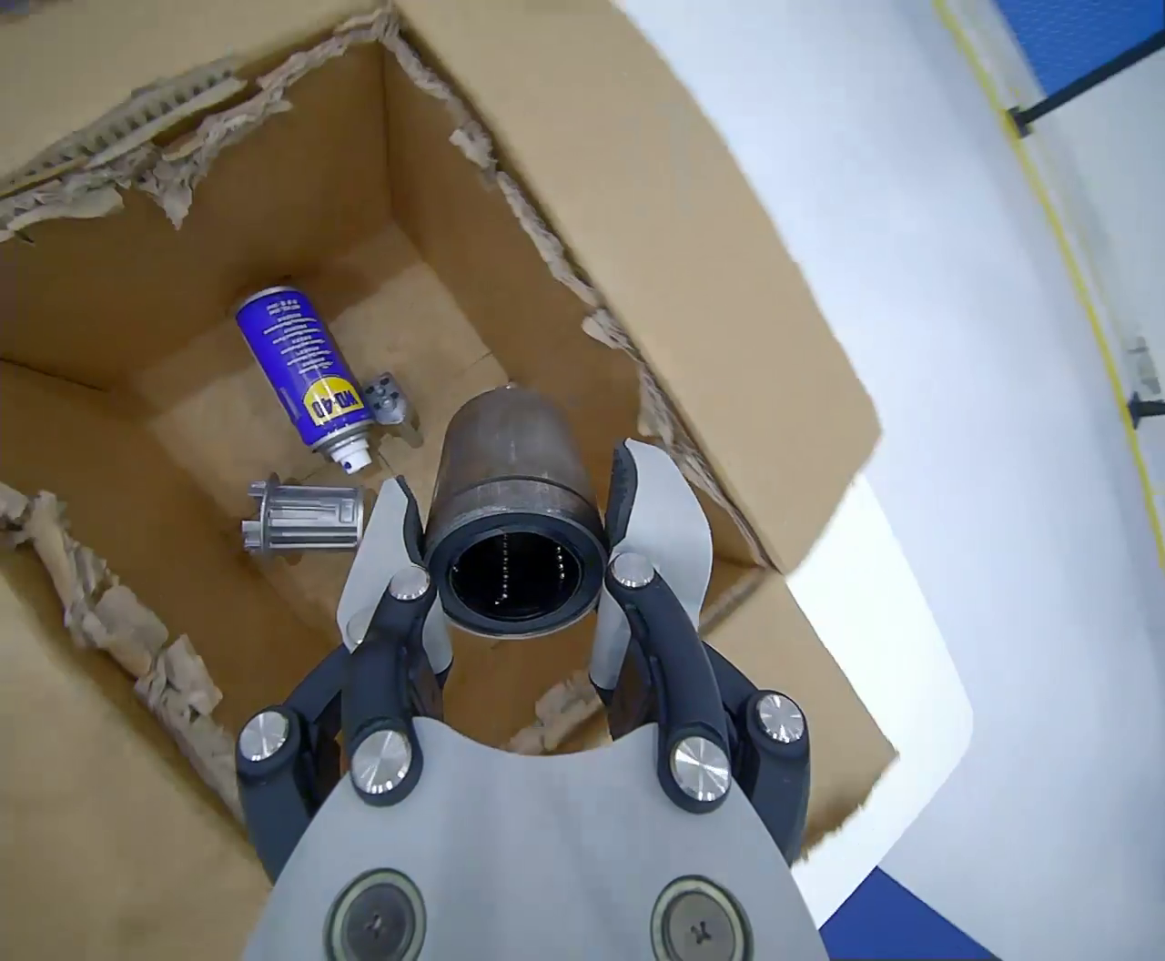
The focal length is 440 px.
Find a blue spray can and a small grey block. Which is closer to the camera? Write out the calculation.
Blue spray can: pixel (304, 369), depth ≈ 26.1 cm
Small grey block: pixel (387, 395), depth ≈ 29.7 cm
Comparison: 26.1 < 29.7
Closer: blue spray can
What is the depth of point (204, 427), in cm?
28.7
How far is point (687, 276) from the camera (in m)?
0.200
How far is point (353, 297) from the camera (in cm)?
30.9
